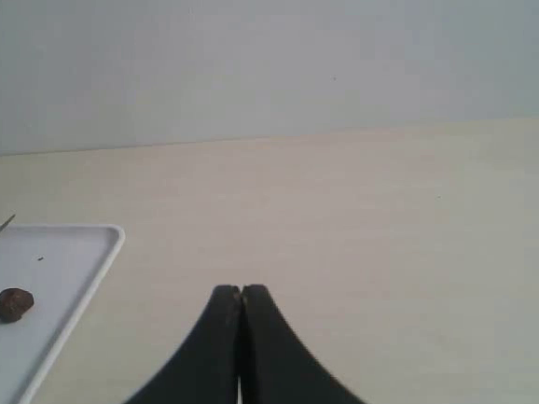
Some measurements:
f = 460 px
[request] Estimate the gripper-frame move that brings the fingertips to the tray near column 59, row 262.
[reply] Left: 17.7 centimetres / down: 15.9 centimetres / forward: 31.2 centimetres.
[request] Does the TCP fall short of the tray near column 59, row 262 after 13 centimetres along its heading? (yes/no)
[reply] Yes.
